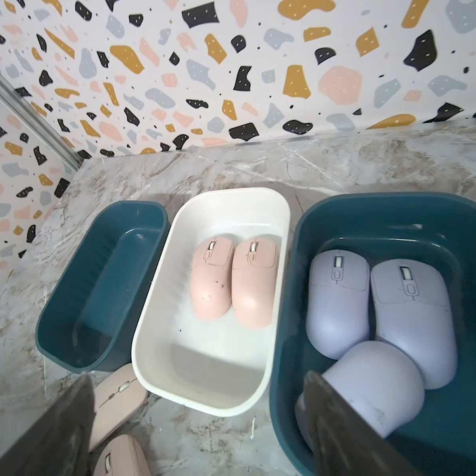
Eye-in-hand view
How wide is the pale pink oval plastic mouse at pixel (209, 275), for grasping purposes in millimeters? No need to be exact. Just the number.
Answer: 54
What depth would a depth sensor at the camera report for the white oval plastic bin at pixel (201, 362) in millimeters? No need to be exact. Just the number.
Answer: 329
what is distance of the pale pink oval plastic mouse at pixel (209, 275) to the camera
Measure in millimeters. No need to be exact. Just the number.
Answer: 344
